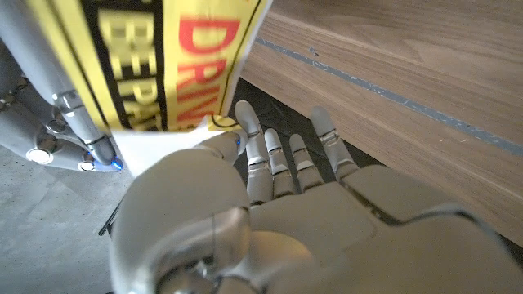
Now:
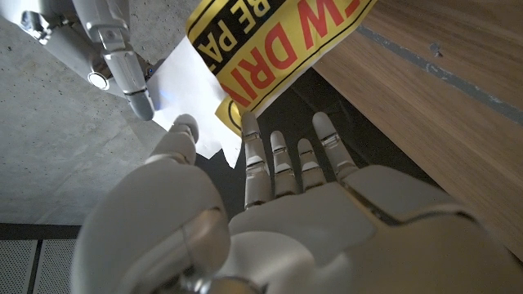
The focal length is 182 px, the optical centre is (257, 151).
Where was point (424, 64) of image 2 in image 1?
[311, 62]
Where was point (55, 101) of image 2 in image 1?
out of view
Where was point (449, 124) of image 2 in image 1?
[340, 99]
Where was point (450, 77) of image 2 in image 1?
[327, 68]
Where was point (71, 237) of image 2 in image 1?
out of view
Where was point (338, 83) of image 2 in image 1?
[265, 87]
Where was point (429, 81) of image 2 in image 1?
[318, 72]
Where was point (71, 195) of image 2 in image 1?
out of view
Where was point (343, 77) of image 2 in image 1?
[266, 81]
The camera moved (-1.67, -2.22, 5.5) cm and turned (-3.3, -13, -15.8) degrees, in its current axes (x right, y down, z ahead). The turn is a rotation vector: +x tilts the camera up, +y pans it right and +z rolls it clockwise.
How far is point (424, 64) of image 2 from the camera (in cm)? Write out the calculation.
Same point in image 1: (311, 62)
Lens distortion: small, but non-square pixels can throw off triangulation
Estimated depth ≈ 28.2 cm
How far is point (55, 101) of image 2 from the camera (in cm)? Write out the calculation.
Same point in image 1: out of view, so can't triangulate
Estimated depth ≈ 64.3 cm
